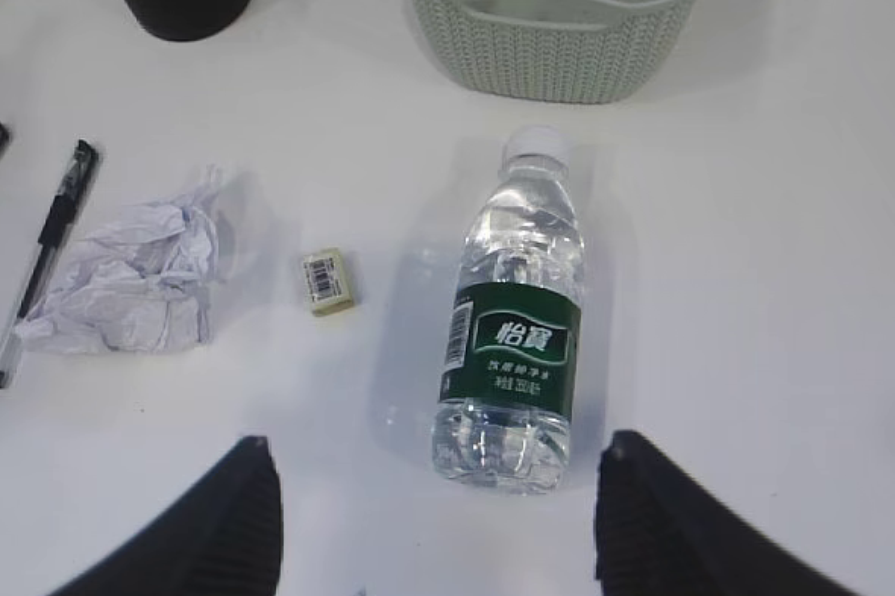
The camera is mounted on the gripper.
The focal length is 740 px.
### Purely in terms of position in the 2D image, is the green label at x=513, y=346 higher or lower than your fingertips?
higher

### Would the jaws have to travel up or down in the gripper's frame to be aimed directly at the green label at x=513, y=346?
down

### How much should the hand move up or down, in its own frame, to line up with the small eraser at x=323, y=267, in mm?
73 millimeters down

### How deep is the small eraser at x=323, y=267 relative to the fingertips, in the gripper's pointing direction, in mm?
264 millimeters

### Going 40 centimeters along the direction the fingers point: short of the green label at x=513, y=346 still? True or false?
false

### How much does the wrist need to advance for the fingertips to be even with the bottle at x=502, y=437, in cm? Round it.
15 centimeters

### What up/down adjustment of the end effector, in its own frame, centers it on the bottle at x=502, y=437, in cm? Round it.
10 centimeters down

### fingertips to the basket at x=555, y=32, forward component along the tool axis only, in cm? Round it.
28 centimeters

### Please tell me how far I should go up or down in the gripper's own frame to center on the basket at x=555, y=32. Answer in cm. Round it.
4 centimeters up

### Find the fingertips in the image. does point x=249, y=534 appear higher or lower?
lower

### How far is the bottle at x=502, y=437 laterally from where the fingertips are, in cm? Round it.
3 centimeters to the right

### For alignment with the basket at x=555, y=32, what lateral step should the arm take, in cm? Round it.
6 centimeters to the right

